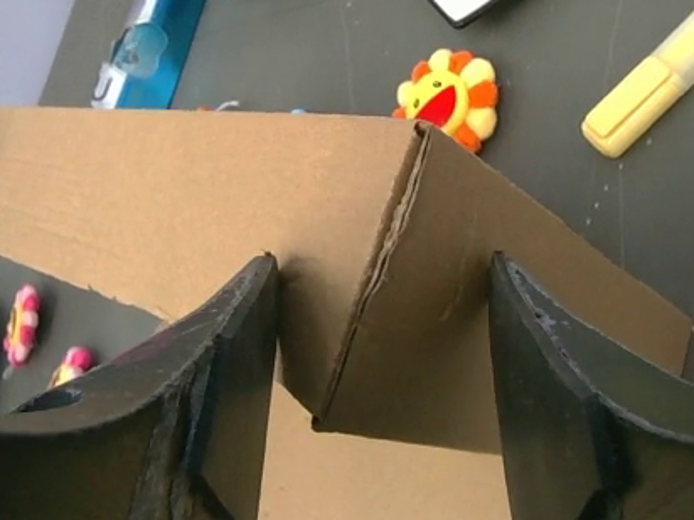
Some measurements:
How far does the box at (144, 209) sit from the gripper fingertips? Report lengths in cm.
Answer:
8.3 cm.
